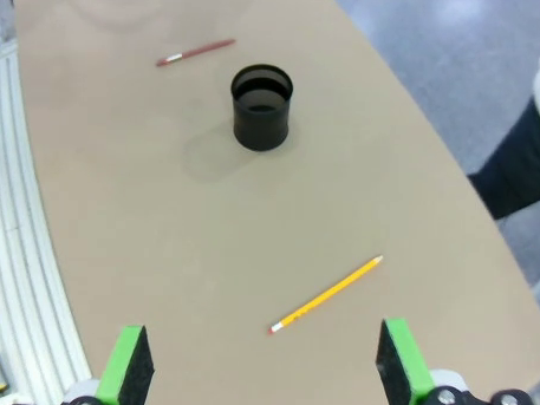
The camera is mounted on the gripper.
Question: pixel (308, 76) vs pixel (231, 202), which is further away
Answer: pixel (308, 76)

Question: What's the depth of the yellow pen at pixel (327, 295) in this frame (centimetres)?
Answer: 53.8

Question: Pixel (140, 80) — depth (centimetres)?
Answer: 67.5

